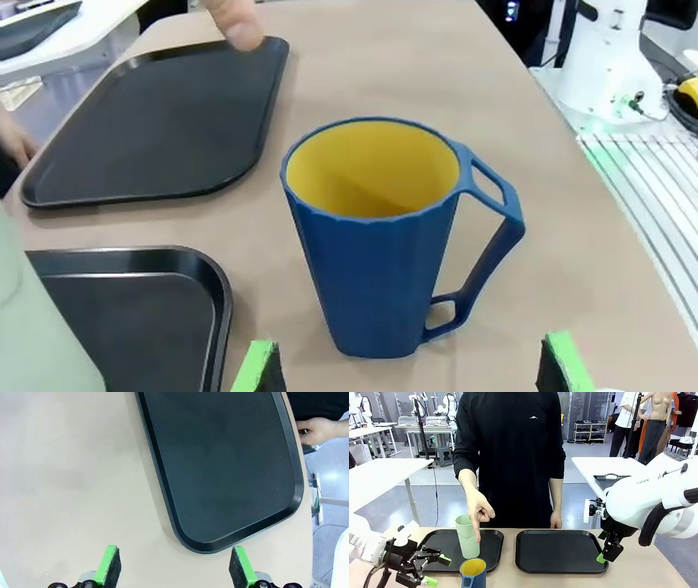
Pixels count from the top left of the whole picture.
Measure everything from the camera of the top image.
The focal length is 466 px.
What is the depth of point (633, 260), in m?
0.32
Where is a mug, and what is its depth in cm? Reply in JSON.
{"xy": [379, 252], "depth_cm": 18.1}
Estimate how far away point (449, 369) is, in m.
0.25
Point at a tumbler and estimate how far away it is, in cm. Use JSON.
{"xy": [39, 353], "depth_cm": 15.8}
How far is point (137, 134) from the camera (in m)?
0.43
